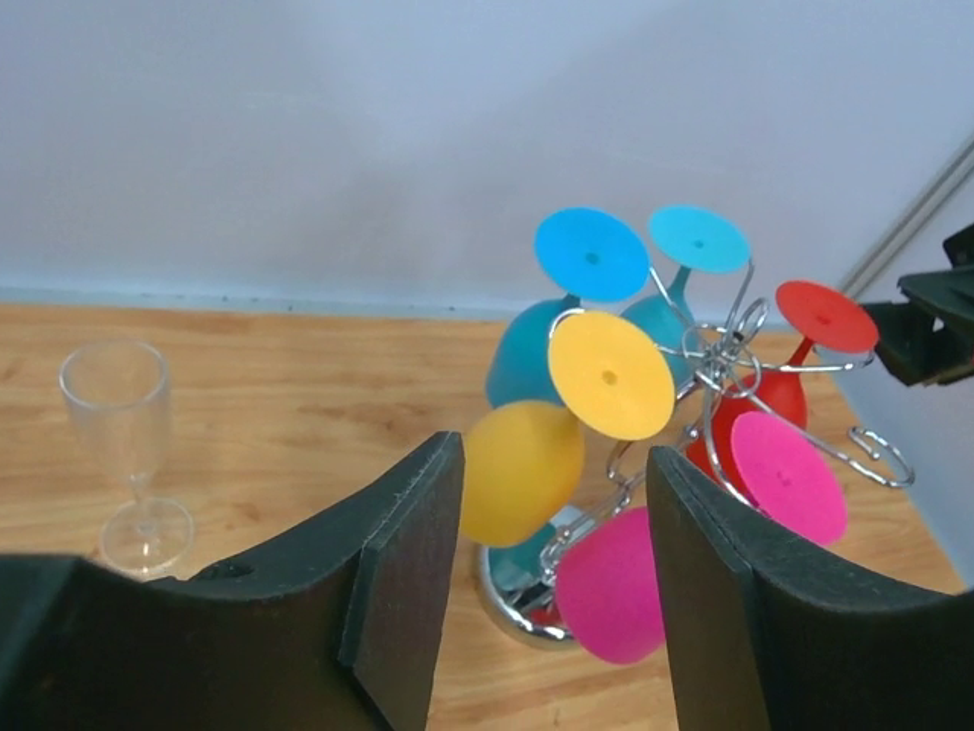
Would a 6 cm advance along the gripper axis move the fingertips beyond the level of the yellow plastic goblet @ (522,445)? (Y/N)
N
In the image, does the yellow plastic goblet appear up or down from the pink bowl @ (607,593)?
Up
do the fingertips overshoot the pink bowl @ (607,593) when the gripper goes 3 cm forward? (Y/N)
N
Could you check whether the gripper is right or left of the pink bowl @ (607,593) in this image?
Left
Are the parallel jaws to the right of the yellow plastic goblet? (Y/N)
Y
